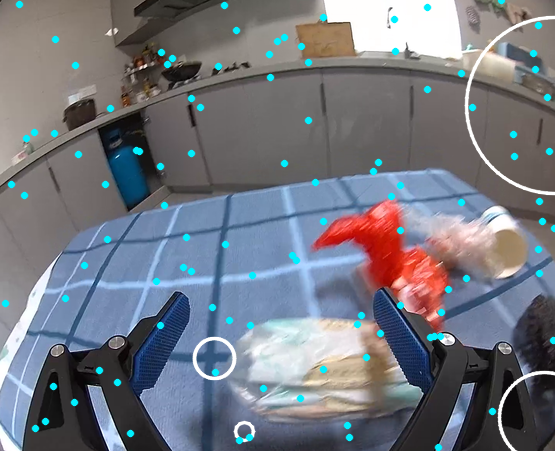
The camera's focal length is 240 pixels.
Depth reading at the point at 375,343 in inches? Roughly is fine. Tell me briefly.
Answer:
Maybe 5 inches.
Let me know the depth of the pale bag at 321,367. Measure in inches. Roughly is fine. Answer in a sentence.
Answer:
It's roughly 5 inches from the lens.
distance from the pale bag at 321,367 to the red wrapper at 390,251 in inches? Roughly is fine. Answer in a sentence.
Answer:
I get 4 inches.
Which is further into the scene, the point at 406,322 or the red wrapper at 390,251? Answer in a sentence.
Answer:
The more distant is the red wrapper at 390,251.
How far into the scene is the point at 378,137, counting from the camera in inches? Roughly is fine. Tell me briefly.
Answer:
Depth: 41 inches.
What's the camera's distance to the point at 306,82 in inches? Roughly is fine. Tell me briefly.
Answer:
40 inches.
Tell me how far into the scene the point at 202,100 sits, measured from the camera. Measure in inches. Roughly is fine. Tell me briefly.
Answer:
Depth: 49 inches.
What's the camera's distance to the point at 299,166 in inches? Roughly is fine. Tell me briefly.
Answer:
Depth: 51 inches.
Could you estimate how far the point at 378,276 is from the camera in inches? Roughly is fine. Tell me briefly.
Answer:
Approximately 7 inches.
